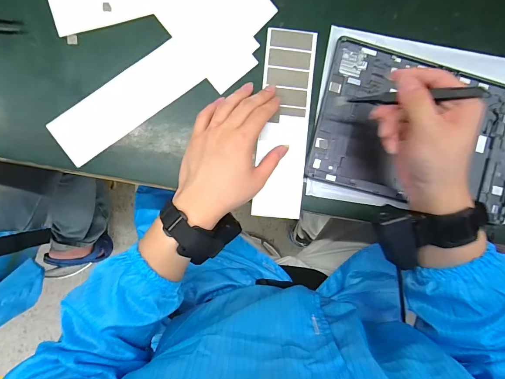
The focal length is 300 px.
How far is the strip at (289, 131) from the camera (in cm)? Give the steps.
Edge pixels: (292, 30), (274, 218)
True size ≈ 22.3 cm
Apparent size = √((292 − 274)² + (218 − 30)²) = 189 px
Depth = focal length × true size ÷ apparent size = 300 × 22.3 ÷ 189 = 35.4 cm
